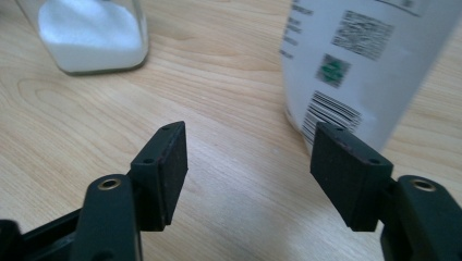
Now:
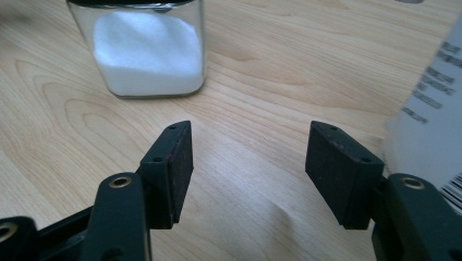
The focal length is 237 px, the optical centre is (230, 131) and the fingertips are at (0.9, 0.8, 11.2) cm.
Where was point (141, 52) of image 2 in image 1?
[83, 31]
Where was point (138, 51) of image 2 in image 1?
[81, 30]
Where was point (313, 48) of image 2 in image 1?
[246, 27]
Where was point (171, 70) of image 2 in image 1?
[112, 46]
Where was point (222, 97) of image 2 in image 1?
[163, 69]
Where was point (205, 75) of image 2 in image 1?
[147, 52]
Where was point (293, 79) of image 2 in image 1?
[226, 52]
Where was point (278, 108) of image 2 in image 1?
[210, 74]
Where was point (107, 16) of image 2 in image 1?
[49, 2]
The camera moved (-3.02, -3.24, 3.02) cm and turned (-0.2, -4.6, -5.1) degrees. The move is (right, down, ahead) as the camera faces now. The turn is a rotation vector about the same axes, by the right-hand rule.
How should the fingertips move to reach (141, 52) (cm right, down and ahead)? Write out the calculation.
Match in image 1: (83, 31)
Lens distortion: small
Without the rotation = (83, 31) rotated by (0.2, 4.6, 5.1) degrees = (117, 23)
Disparity in y = 23 − 52 = -29 px
Pixels from centre = 23 − 131 = -108 px
Depth = (focal length × move down − pixels from centre × move ahead) / disparity = (237 × (-3.24) − (-108) × 3.02) / (-29) = (-767.88 − (-326.16)) / (-29) = -441.72 / (-29) = 15.2 cm
Right of the camera = (x − centre x) × depth / focal length = (141 − 230) × 15.2 / 237 = -5.7 cm
Down from the camera = (y − centre y) × depth / focal length = (52 − 131) × 15.2 / 237 = -5.1 cm
From the fingertips = (right, down, depth) − fingertips = (-5.7, -5.1, 15.2) − (0.9, 0.8, 11.2) = (-6.6, -5.9, 4.0) cm
Between the fingers? no
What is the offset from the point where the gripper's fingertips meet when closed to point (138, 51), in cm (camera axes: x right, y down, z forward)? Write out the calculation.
Match in image 1: (81, 30)
Lens distortion: small
Without the rotation = (81, 30) rotated by (0.2, 4.6, 5.1) degrees = (115, 22)
Disparity in y = 22 − 51 = -29 px
Pixels from centre = 22 − 131 = -109 px
Depth = (focal length × move down − pixels from centre × move ahead) / disparity = (237 × (-3.24) − (-109) × 3.02) / (-29) = (-767.88 − (-329.18)) / (-29) = -438.7 / (-29) = 15.1 cm
Right of the camera = (x − centre x) × depth / focal length = (138 − 230) × 15.1 / 237 = -5.9 cm
Down from the camera = (y − centre y) × depth / focal length = (51 − 131) × 15.1 / 237 = -5.1 cm
From the fingertips = (right, down, depth) − fingertips = (-5.9, -5.1, 15.1) − (0.9, 0.8, 11.2) = (-6.8, -5.9, 3.9) cm
Between the fingers? no
